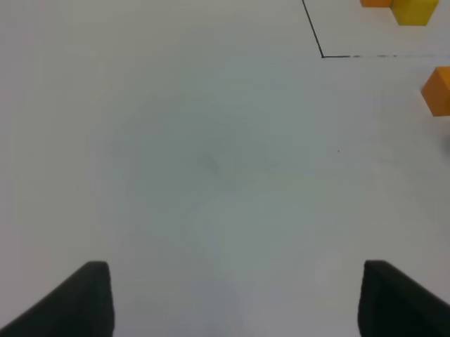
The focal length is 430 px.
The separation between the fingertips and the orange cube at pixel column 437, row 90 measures 43 cm.
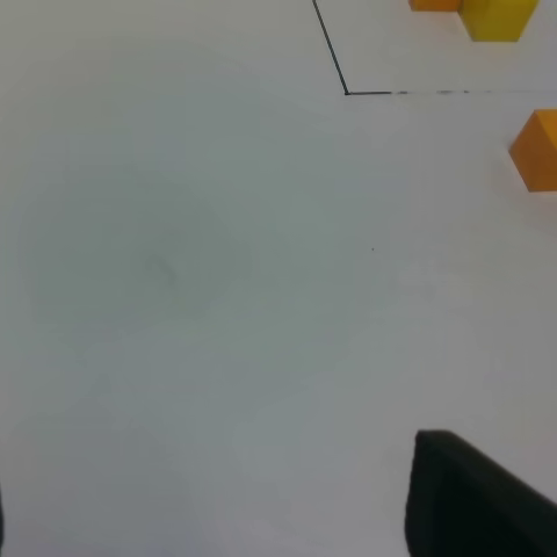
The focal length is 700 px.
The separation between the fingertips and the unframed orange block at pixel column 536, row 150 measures 43 cm.
